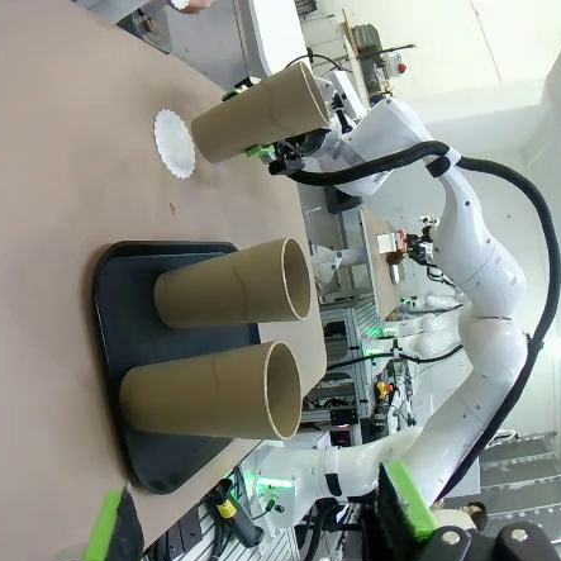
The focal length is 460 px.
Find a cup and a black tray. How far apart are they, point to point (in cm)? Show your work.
Cup: at (238, 393), depth ≈ 36.3 cm
Black tray: at (132, 332), depth ≈ 45.6 cm
Offset in the image plane ≈ 12.2 cm
Depth offset = 45.6 − 36.3 = 9.3 cm
Total distance = √(offset in the image plane² + depth offset²) = √(12.2² + 9.3²) = 15.3 cm
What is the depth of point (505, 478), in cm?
347.1
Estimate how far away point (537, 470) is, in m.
3.387
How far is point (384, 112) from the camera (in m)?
0.647
